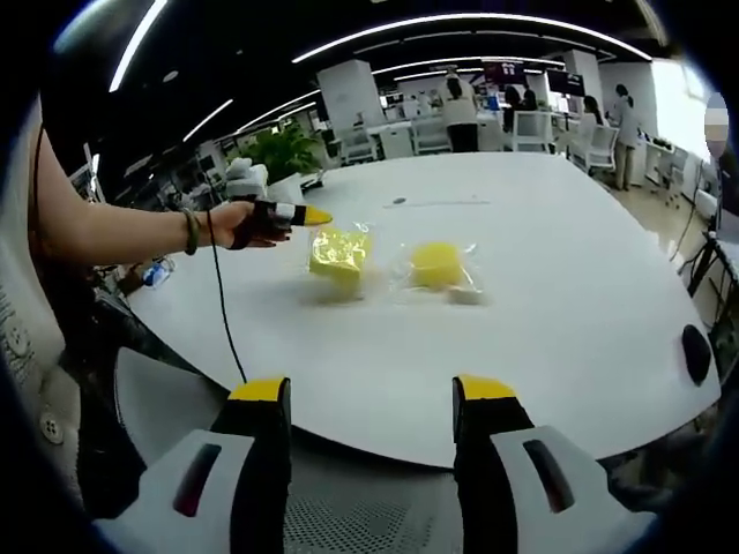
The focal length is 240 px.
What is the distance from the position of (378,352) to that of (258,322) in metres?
0.241

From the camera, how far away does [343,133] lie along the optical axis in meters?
3.242

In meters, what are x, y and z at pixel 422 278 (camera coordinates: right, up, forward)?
(0.079, -0.008, 0.371)

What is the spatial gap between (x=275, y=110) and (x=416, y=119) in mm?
3620

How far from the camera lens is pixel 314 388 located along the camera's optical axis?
279mm

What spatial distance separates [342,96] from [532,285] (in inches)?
212.97

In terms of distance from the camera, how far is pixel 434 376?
25.4 cm

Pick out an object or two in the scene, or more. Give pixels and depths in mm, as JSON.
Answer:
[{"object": "white table", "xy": [555, 312], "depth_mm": 262}, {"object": "potted plant", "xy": [283, 150], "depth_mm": 736}]

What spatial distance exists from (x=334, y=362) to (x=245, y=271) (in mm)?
414

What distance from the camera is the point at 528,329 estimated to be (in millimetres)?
260

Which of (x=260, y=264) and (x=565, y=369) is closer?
(x=565, y=369)

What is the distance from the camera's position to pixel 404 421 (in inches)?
8.69

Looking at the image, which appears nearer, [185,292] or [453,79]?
[185,292]

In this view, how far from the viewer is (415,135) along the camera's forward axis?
2.831 m

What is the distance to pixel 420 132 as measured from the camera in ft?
9.158

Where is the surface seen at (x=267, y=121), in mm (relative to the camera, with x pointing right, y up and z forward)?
(-2432, 3555, 4537)

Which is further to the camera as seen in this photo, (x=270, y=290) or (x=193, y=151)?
(x=193, y=151)

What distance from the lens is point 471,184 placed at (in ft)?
2.199
